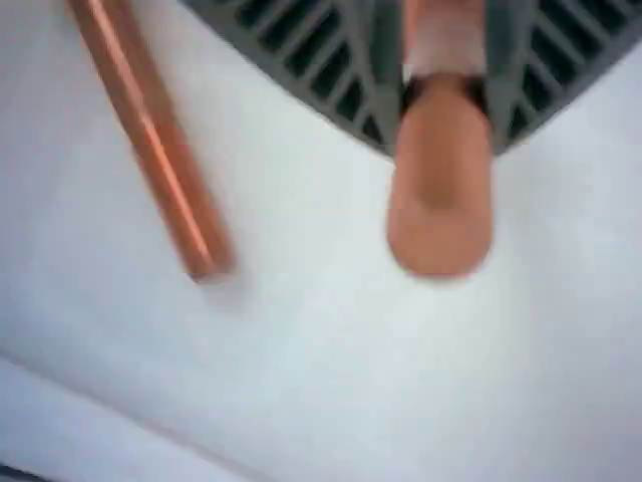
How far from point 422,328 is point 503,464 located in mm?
76

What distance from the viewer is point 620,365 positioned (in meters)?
0.189

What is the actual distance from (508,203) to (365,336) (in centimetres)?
7.6

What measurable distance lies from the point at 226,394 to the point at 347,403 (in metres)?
0.052

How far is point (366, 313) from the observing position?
7.20 inches

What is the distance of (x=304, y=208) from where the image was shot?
0.562 ft

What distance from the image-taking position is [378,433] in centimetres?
20.0

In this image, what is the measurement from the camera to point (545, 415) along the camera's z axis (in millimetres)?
195

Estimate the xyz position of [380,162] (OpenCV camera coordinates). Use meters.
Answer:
(0.026, -0.027, 0.168)

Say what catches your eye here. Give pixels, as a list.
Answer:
- copper bolt (441, 176)

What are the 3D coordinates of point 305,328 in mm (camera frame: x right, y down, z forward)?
(-2, 38, 186)

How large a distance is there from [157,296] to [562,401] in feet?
0.568

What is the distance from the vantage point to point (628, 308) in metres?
0.183

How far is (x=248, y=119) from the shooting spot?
0.536ft

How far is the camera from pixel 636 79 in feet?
0.533
